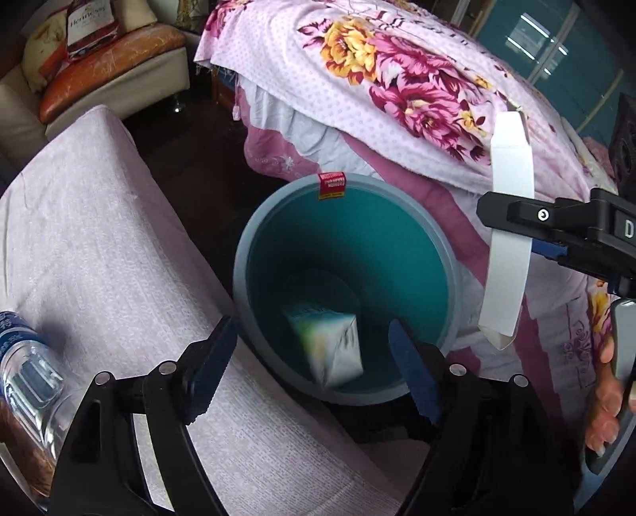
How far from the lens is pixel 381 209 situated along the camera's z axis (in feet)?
0.926

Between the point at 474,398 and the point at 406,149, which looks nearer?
the point at 474,398

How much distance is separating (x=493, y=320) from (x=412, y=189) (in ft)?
0.756

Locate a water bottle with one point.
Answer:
(27, 377)

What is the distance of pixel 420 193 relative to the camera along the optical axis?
296 mm

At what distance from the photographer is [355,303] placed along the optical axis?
0.429 metres

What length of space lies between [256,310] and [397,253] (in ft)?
0.671

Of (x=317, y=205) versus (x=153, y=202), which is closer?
(x=153, y=202)

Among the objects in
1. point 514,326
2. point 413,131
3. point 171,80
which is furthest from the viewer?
point 171,80

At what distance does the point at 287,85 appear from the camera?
31.0cm

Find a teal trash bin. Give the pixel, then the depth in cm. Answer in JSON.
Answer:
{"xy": [421, 222], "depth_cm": 25.9}

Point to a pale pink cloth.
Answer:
[88, 246]

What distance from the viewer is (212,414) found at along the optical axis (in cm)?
10.7

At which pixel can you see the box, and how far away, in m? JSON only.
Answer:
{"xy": [507, 254], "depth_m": 0.098}

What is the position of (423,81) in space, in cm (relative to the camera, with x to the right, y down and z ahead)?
(12.9, -20.5, 20.6)

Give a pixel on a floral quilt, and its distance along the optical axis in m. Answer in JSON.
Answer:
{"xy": [398, 91], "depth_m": 0.225}

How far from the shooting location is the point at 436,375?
0.069 metres

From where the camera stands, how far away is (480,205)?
10.3cm

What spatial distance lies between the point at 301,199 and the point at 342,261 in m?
0.173

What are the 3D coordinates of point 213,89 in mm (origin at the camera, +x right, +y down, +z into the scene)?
(-336, -580, 642)

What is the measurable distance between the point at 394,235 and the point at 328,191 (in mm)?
107

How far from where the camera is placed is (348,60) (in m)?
0.225

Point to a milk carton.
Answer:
(330,345)
